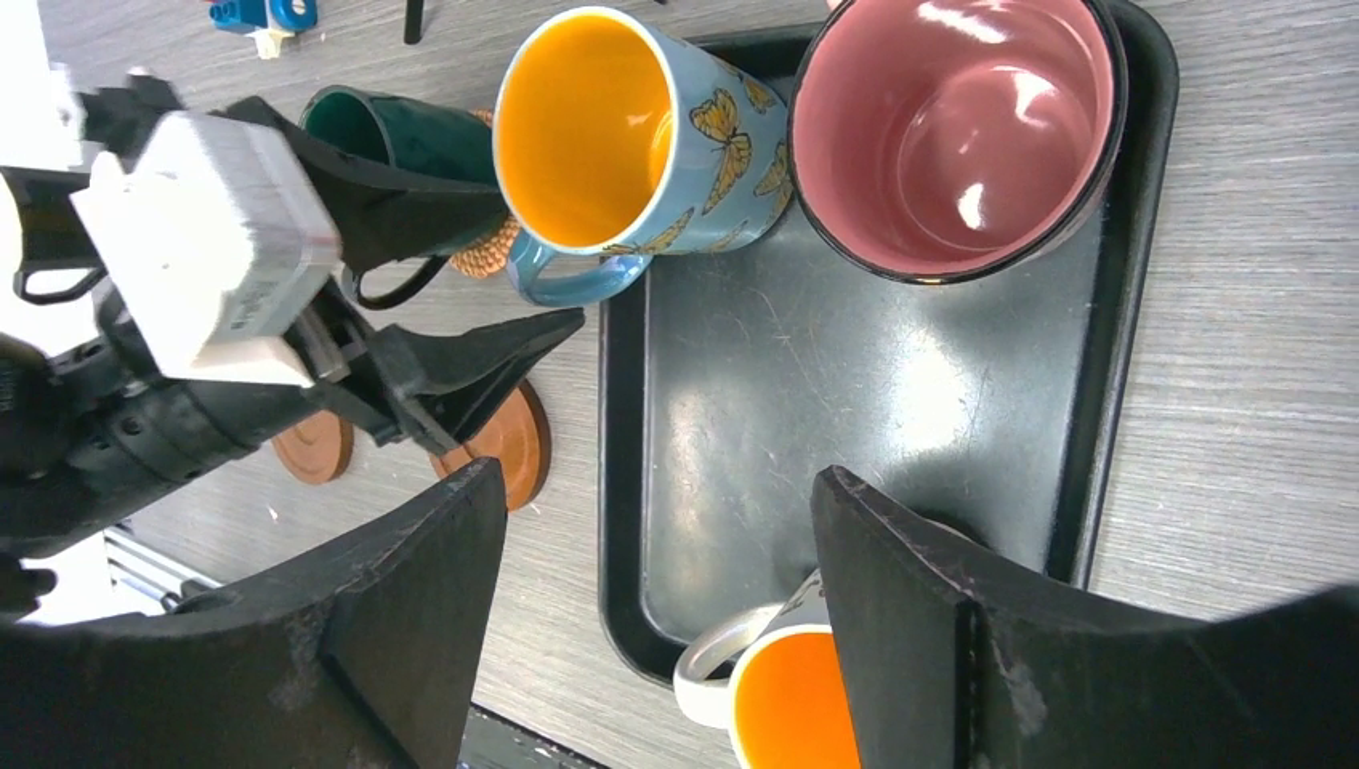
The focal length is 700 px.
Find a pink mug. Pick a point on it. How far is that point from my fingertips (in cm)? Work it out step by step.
Where the fingertips would meet: at (657, 477), depth ~ 14.9 cm
Pink mug: at (960, 95), depth ~ 27.8 cm
Ahead = object depth - fingertip depth = 27.8 - 14.9 = 12.9 cm
Right of the fingertips ~ 12.0 cm
Down from the fingertips ~ -13.9 cm
Distance = sqrt(ahead**2 + right**2 + down**2) = sqrt(12.9**2 + 12.0**2 + (-13.9)**2) = 22.4 cm
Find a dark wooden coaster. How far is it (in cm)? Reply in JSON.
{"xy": [313, 447], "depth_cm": 57.2}
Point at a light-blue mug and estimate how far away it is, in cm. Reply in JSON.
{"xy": [638, 136], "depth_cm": 30.2}
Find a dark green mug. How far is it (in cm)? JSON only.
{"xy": [407, 135], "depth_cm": 34.2}
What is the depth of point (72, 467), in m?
0.210
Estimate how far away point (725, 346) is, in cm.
36.4
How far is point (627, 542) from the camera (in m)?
0.412
